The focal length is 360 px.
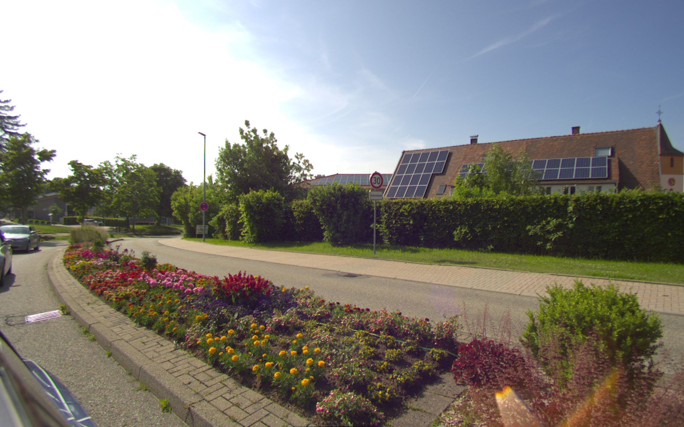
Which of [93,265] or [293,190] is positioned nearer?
[93,265]

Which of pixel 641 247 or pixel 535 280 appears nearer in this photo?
pixel 535 280

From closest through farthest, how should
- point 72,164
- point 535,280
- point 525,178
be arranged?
point 535,280
point 525,178
point 72,164

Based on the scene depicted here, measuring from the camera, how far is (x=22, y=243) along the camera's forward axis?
18.4 meters

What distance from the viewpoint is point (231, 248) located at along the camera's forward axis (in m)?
19.6

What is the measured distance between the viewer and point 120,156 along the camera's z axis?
2994 inches

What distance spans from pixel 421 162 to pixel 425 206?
2287 cm

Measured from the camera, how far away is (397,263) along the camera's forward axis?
11.6 metres

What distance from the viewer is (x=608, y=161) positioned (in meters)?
27.5

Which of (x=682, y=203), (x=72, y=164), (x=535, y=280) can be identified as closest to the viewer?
(x=535, y=280)

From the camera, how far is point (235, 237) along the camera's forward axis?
80.1ft

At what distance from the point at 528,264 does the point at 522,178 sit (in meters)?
9.34

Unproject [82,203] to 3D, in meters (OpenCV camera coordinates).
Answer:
(-32.49, -1.05, 45.37)

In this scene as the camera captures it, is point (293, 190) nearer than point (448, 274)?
No

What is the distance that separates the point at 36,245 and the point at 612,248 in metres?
27.3

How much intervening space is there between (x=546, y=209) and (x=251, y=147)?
63.0 feet

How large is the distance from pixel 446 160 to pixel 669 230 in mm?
26272

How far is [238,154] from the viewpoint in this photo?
25822mm

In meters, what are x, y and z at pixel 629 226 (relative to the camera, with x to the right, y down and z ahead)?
(9.24, 0.43, 11.21)

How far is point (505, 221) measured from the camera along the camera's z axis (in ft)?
44.4

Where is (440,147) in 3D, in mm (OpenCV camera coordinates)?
(11055, -6676, 37892)

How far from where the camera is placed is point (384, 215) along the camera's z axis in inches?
676

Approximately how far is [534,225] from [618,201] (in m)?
2.50
